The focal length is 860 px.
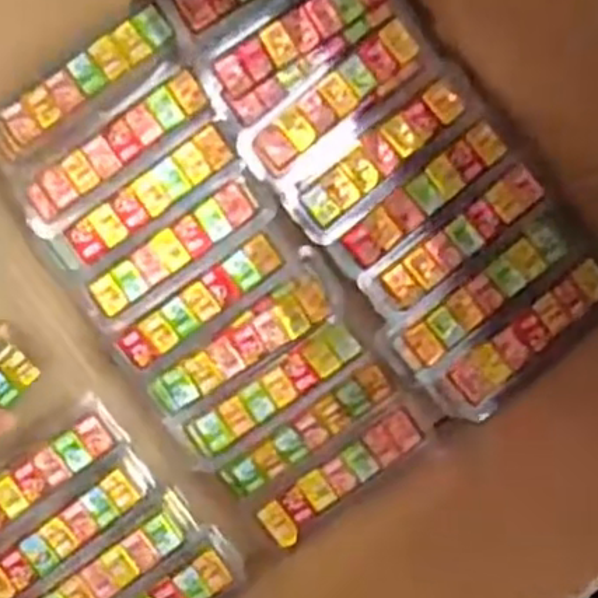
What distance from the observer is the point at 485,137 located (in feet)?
1.860

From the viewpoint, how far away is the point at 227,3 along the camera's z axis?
0.558 meters

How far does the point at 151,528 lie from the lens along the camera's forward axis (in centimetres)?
55.1

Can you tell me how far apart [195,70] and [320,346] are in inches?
7.68

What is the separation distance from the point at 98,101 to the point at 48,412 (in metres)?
0.213

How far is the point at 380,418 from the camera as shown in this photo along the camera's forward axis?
56.2cm

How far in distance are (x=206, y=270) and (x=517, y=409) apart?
216 millimetres

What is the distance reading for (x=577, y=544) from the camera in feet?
1.375

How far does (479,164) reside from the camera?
1.863 feet

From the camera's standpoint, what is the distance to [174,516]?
1.867 feet

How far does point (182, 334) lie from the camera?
1.855 feet

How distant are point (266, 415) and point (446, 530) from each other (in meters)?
0.140

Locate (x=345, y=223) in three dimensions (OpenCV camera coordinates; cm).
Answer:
(2.9, -4.8, 56.2)

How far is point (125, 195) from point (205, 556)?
0.243 m

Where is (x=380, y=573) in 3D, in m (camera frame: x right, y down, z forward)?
(0.046, 0.158, 0.484)

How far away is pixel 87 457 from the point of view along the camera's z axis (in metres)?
0.549

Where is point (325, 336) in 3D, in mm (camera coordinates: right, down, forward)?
(17, 26, 572)

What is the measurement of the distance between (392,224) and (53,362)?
253mm
